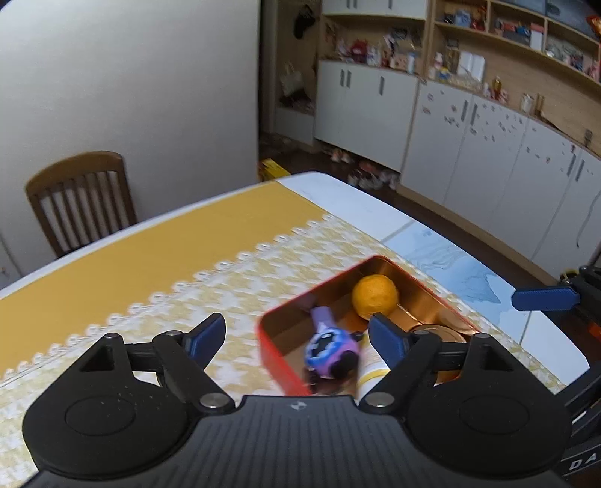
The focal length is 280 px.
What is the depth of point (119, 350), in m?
0.08
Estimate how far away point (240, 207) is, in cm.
51.9
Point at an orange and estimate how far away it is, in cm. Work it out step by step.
Pixel: (374, 292)
Edge pixels: (351, 302), (396, 290)
Apparent span = √((396 − 351)² + (302 − 290)²) = 47 px
Real span ≈ 5.4 cm
Distance = focal length × real span ÷ apparent span = 280 × 5.4 ÷ 47 = 32.2 cm
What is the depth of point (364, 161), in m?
2.42
